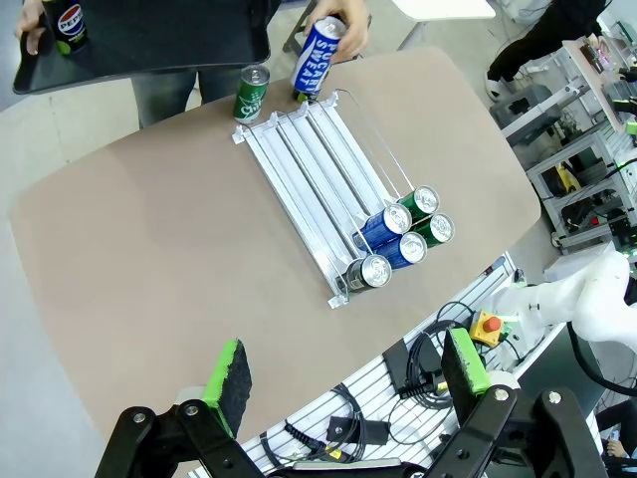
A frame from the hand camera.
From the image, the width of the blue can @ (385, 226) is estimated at 4.9 centimeters.
